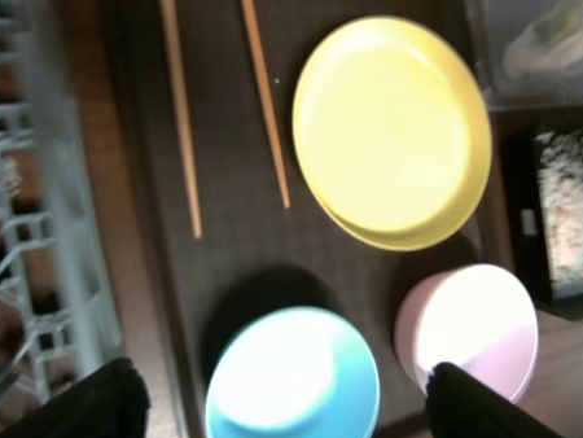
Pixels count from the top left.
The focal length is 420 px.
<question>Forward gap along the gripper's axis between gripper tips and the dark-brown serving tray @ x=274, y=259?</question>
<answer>around 203 millimeters</answer>
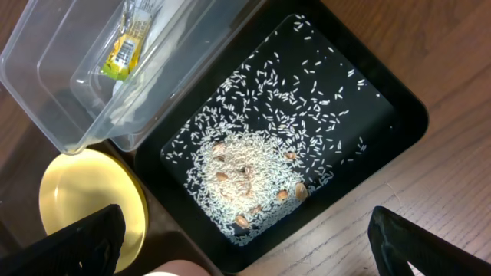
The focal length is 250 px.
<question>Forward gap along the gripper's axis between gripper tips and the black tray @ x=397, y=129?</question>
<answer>around 162 millimeters</answer>
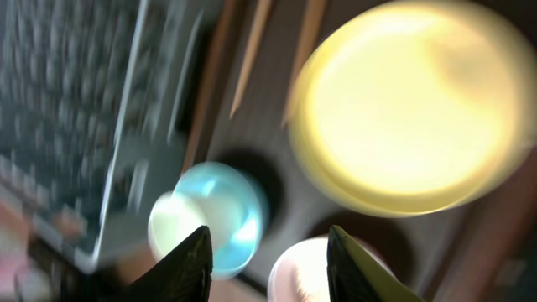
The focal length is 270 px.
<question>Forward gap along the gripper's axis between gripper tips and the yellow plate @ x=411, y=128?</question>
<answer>around 163 millimeters</answer>
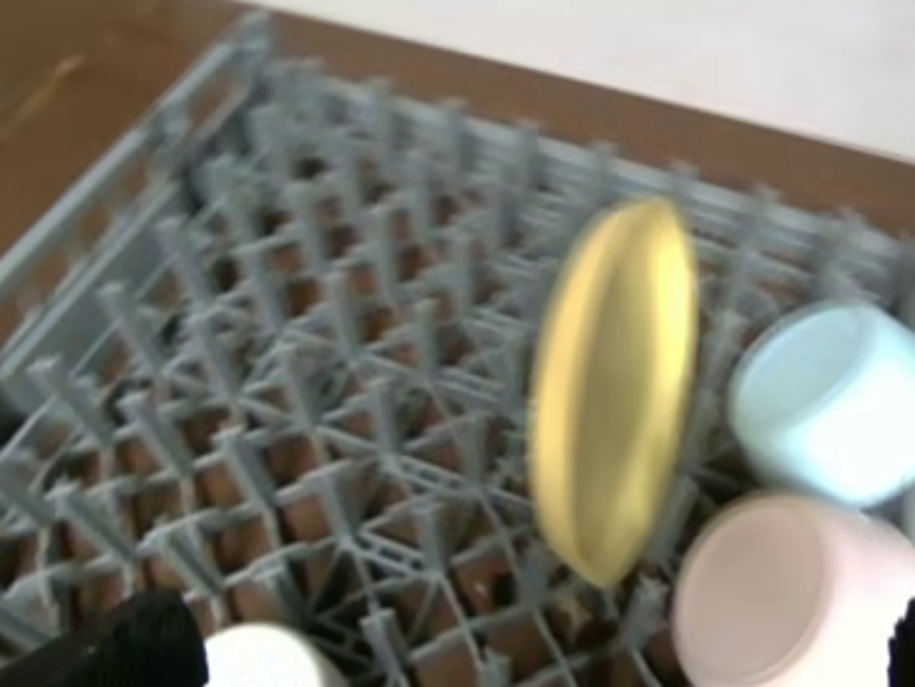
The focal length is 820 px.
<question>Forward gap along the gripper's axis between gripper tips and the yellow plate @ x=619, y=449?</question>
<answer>around 286 millimeters</answer>
